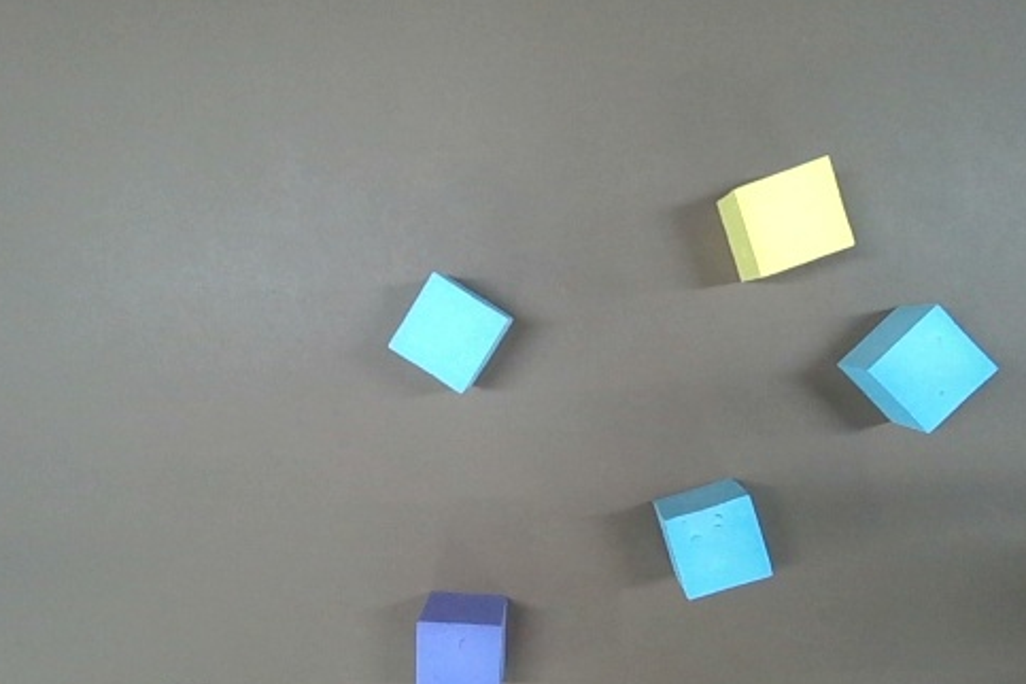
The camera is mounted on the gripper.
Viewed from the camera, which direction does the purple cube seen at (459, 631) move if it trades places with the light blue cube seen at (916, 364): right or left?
right
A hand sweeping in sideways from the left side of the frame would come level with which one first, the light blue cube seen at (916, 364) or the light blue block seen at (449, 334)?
the light blue block
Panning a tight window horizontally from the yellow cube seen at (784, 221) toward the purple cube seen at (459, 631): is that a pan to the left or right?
left
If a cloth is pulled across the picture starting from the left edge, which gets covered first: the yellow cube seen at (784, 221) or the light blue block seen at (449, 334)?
the light blue block
